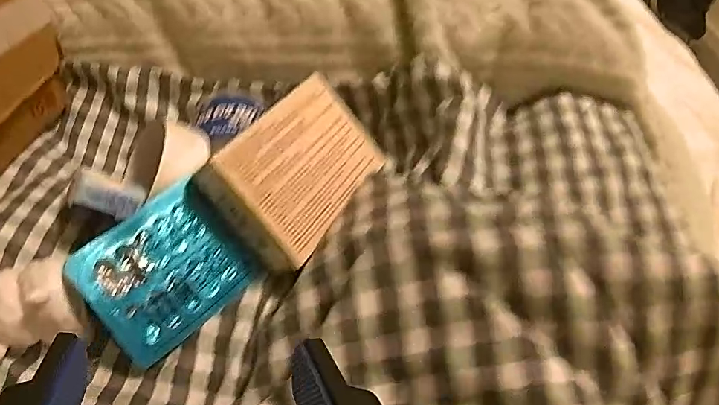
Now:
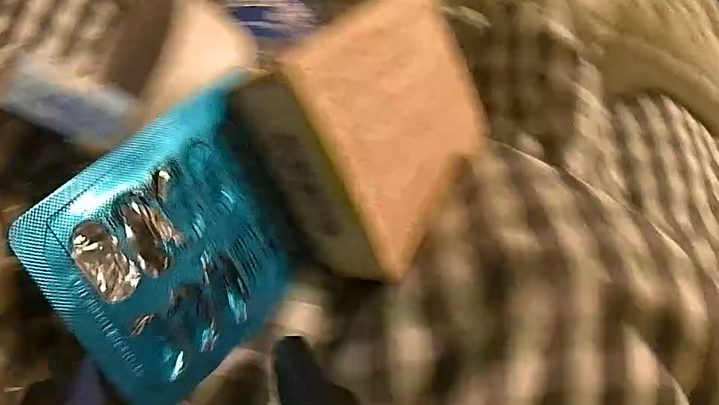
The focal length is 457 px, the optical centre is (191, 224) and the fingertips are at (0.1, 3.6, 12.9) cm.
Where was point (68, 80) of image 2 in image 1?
[110, 181]
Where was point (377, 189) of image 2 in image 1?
[280, 217]
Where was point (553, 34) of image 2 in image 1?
[434, 76]
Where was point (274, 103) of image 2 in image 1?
[211, 179]
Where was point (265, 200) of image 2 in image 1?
[220, 233]
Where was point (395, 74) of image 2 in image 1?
[297, 143]
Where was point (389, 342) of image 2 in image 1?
[298, 302]
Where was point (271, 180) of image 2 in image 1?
[225, 222]
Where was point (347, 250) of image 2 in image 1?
[273, 255]
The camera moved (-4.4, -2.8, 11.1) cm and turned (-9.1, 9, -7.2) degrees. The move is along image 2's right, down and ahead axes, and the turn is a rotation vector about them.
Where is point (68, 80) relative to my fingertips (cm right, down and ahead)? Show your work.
Match in image 1: (110, 181)
Lens distortion: too large to triangulate
Estimated depth ~ 13.3 cm
Right of the camera ~ -3.8 cm
Down from the camera ~ -4.5 cm
From the fingertips = (right, down, depth) - fingertips = (-3.8, -4.5, 13.3) - (0.1, 3.6, 12.9) = (-3.9, -8.1, 0.4) cm
Would the fingertips close on that exact spot? no
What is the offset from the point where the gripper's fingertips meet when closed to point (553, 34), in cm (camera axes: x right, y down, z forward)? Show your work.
Match in image 1: (434, 76)
Lens distortion: too large to triangulate
Estimated depth ~ 16.2 cm
Right of the camera ~ 18.4 cm
Down from the camera ~ -9.6 cm
From the fingertips = (right, down, depth) - fingertips = (18.4, -9.6, 16.2) - (0.1, 3.6, 12.9) = (18.3, -13.2, 3.3) cm
Would the fingertips close on that exact spot? no
